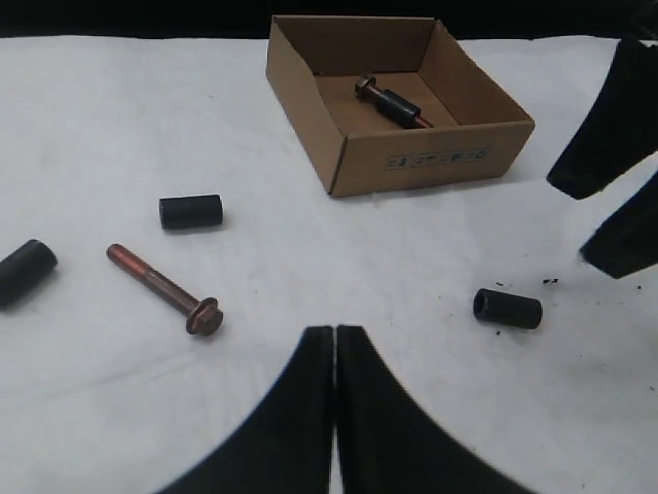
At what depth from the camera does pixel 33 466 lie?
19.4 centimetres

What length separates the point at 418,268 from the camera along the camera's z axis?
0.998 ft

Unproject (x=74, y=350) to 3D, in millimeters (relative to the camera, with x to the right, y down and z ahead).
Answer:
(-113, 55, 227)

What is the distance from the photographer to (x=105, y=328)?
0.24 meters

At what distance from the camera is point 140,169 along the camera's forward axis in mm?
310

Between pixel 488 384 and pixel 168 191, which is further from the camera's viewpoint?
pixel 168 191

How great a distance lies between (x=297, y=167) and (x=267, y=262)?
0.09 metres

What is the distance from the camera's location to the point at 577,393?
268mm

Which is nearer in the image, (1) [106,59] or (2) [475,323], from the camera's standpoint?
(2) [475,323]

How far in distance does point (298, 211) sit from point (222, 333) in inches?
3.80

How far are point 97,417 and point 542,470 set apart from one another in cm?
19.8

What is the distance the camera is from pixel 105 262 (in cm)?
26.0

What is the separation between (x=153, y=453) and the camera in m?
0.21

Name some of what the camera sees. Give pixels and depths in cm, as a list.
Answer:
- cardboard box [432, 165]: 33.9 cm

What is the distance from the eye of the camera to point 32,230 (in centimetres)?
26.5

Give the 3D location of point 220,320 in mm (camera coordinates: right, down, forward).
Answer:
(-53, 46, 246)

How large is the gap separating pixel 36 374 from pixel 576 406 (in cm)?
25.7

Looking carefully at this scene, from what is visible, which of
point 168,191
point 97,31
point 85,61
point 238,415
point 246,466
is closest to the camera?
point 246,466
